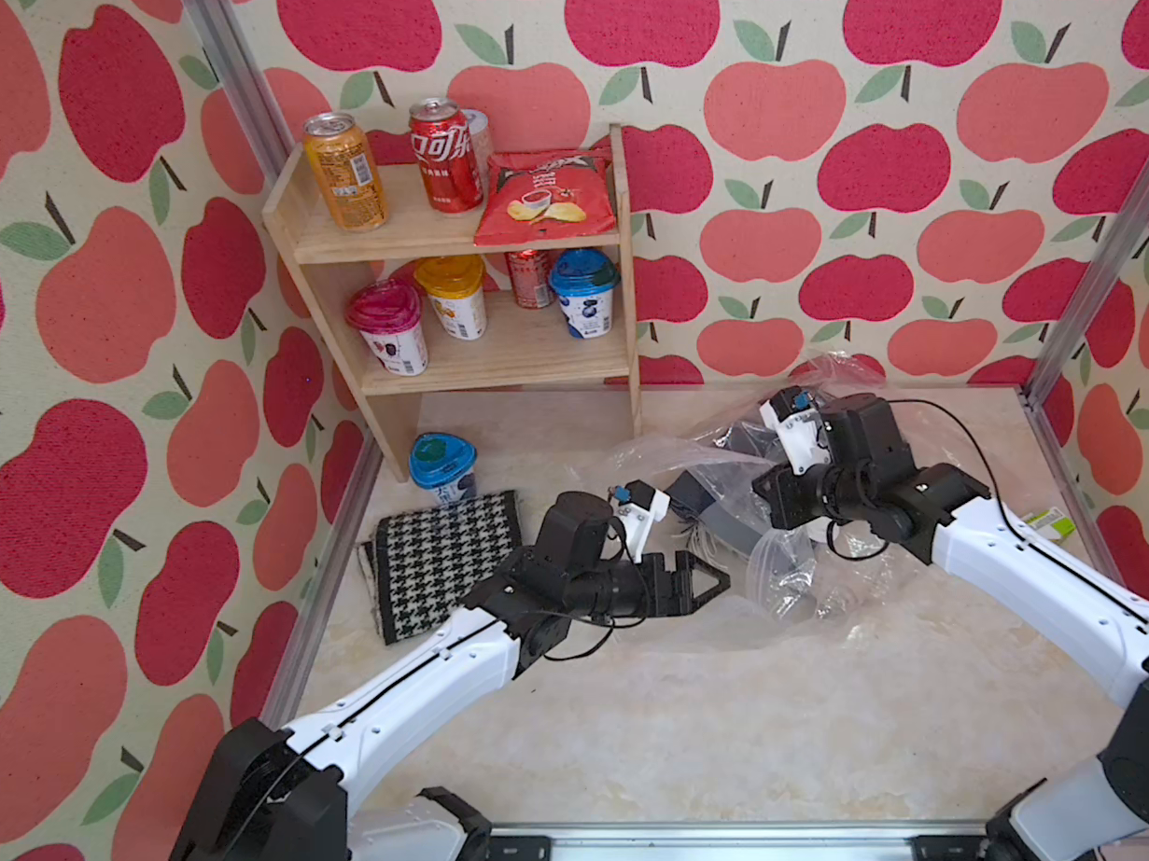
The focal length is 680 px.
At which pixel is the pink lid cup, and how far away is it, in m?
(388, 314), 0.879 m
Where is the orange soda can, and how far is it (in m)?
(349, 178), 0.746 m
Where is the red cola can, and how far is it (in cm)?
(441, 139), 75.1 cm
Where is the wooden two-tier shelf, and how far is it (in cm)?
(522, 353), 99.7 cm
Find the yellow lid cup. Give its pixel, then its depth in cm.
(454, 284), 92.8 cm
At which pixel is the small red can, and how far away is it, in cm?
(527, 270), 98.2 cm
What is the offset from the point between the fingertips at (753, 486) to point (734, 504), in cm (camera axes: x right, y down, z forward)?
-1.9, 2.6, 5.5
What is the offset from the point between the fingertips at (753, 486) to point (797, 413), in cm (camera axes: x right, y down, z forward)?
3.5, -8.3, -10.3
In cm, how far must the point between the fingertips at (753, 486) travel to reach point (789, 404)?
13.8
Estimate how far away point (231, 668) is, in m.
0.86
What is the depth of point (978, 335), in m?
1.20
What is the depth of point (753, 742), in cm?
85.0
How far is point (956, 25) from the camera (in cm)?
83.9
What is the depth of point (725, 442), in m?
0.93
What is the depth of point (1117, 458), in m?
0.99
